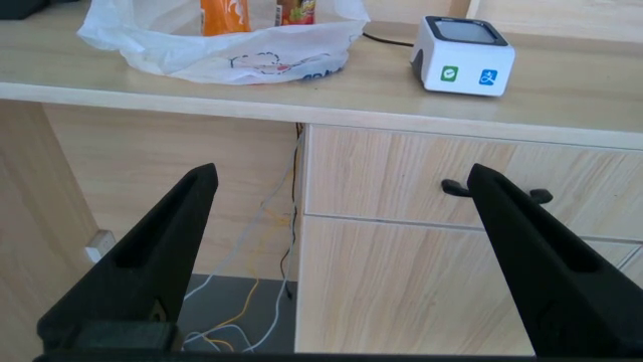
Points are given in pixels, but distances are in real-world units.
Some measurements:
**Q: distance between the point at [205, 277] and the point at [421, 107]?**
112.1 cm

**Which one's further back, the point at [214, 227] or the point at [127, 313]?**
The point at [214, 227]

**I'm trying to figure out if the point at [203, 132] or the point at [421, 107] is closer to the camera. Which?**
The point at [421, 107]

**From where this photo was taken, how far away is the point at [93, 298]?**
7.0 cm

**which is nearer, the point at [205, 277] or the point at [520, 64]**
The point at [520, 64]

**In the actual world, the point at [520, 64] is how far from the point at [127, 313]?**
56.4 cm

